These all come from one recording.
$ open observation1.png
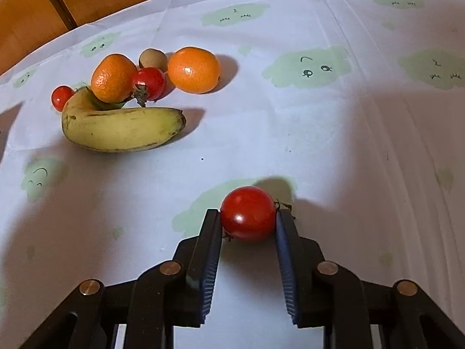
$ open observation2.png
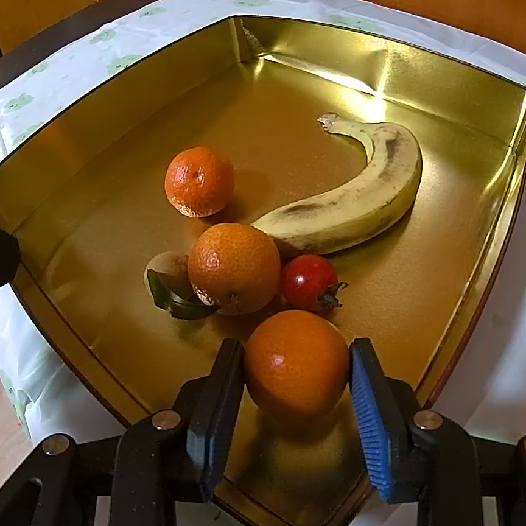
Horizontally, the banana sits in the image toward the right.
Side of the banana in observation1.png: left.
